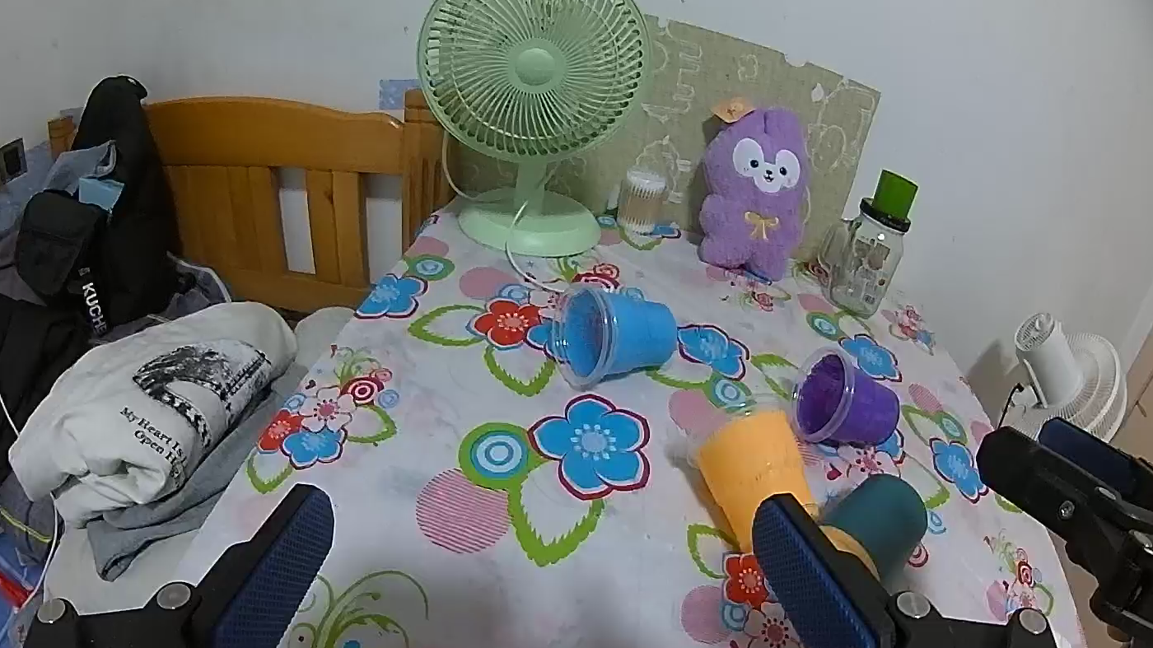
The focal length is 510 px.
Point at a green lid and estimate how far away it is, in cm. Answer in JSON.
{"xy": [893, 194], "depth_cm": 47.8}
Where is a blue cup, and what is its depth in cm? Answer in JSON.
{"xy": [605, 336], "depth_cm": 35.4}
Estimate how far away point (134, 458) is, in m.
0.328
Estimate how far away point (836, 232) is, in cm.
58.7
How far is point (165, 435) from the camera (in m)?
0.360
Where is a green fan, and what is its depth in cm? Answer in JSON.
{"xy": [532, 57], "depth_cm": 39.2}
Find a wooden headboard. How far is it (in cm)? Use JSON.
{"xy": [226, 150], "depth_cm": 65.5}
